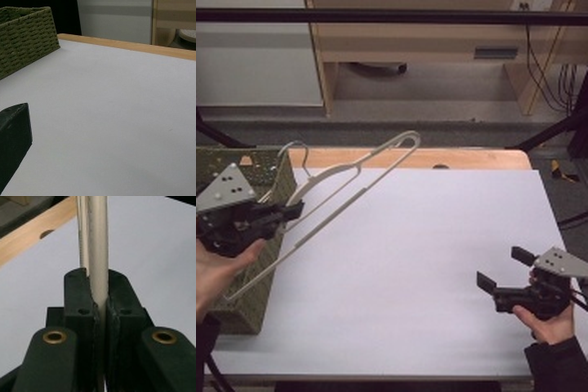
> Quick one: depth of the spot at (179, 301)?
The depth is 451mm.
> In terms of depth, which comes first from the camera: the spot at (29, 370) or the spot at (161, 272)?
the spot at (29, 370)
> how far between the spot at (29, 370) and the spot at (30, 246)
I get 545mm.
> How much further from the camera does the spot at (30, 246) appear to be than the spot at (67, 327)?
Roughly 498mm.
